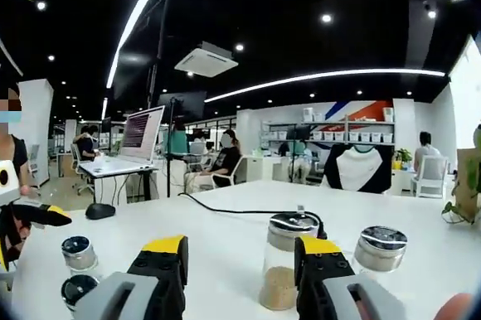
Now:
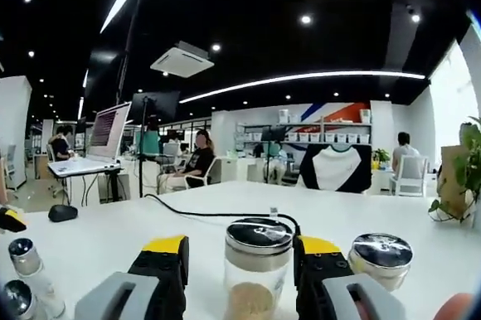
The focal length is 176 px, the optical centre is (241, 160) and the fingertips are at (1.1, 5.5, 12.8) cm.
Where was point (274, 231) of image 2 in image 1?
[305, 222]
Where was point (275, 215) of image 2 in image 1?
[302, 212]
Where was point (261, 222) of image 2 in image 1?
[293, 216]
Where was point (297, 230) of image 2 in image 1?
[320, 225]
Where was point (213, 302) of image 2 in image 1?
[248, 284]
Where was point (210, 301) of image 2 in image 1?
[246, 283]
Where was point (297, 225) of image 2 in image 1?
[320, 222]
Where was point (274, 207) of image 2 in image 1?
[300, 205]
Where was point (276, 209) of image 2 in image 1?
[303, 207]
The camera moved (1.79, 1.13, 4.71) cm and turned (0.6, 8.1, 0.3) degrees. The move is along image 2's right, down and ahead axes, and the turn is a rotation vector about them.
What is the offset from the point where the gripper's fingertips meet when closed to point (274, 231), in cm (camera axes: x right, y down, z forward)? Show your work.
Same point in image 1: (305, 222)
Lens distortion: too large to triangulate
Depth by eye ≈ 12.8 cm
Right of the camera ≈ 2.6 cm
Down from the camera ≈ 5.6 cm
Offset = (right, down, depth) - fingertips = (2.6, 5.6, 12.8) - (1.1, 5.5, 12.8) = (1.5, 0.1, 0.0) cm
Would the fingertips close on that exact spot? yes
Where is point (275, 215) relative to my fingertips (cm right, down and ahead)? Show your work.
Same point in image 1: (302, 212)
Lens distortion: small
With the camera's turn undone = (302, 212) rotated by (-0.6, -8.1, -0.3) degrees = (276, 212)
Parallax in y = 212 - 215 = -3 px, too small to triangulate
Depth by eye ≈ 32.6 cm
Right of the camera ≈ 6.7 cm
Down from the camera ≈ 10.8 cm
Offset = (right, down, depth) - fingertips = (6.7, 10.8, 32.6) - (1.1, 5.5, 12.8) = (5.6, 5.3, 19.8) cm
Would the fingertips close on that exact spot? no
